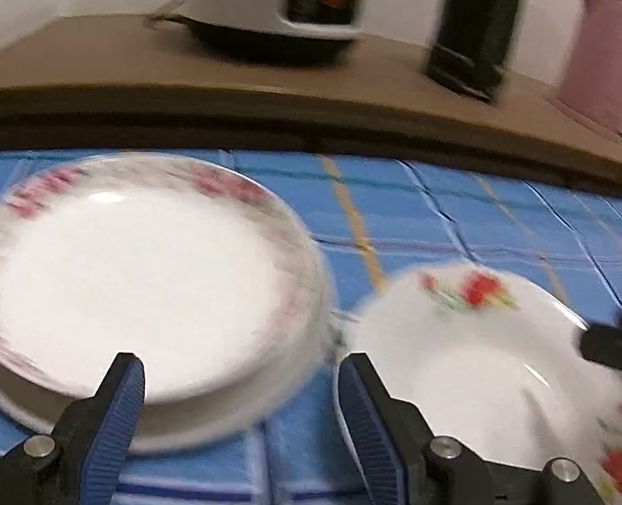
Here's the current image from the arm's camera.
Depth reading at the point at (585, 91)?
A: 56.0 centimeters
B: 30.8 centimeters
=> A
Need depth of the point at (268, 257) from the camera.
A: 23.9 centimeters
B: 35.7 centimeters
=> A
The point at (444, 351) — depth?
A: 91.2 centimeters
B: 21.6 centimeters
C: 44.4 centimeters
=> B
Calculate the distance from the point at (153, 221) to the flowered plate @ (480, 385).
A: 21.0 centimeters
B: 12.8 centimeters
=> A
What depth does the camera see the flowered plate @ (480, 385) at?
A: 9.6 centimeters
B: 44.0 centimeters
C: 93.9 centimeters
D: 20.6 centimeters
=> D
What distance is the point at (1, 429) from the camera at?
A: 6.9 centimeters
B: 13.2 centimeters
=> B
